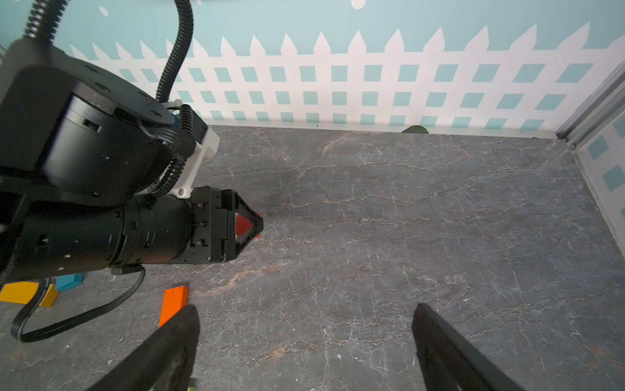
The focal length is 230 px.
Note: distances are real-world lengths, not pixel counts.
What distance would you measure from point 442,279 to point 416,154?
0.209 m

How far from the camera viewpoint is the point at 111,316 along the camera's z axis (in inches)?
13.65

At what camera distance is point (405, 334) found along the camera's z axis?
0.301m

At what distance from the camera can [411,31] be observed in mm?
367

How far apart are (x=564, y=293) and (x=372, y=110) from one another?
0.389 metres

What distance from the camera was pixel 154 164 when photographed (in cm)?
14.5

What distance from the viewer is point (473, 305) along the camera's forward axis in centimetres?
31.0

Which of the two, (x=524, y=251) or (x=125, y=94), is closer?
(x=125, y=94)

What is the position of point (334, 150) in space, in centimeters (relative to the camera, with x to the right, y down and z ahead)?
(4.3, -8.3, 46.3)

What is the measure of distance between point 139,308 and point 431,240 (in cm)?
45.0

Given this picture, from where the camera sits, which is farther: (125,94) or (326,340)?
(326,340)

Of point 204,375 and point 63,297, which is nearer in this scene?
point 204,375

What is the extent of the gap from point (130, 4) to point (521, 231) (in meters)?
0.736

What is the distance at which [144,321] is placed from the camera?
0.338 m

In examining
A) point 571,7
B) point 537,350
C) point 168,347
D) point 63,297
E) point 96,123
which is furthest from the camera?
point 63,297

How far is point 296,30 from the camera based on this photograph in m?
0.393

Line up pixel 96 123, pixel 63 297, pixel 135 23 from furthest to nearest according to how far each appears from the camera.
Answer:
pixel 135 23, pixel 63 297, pixel 96 123

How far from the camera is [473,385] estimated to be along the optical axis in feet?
0.213

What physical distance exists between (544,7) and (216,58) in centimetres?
52.3

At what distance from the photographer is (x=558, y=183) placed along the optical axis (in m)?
0.386

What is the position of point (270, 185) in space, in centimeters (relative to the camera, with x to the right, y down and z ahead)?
(-8.0, -1.9, 44.0)

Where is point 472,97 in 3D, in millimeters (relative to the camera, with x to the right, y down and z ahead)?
(292, -167, 433)

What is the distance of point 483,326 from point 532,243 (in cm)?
14.2
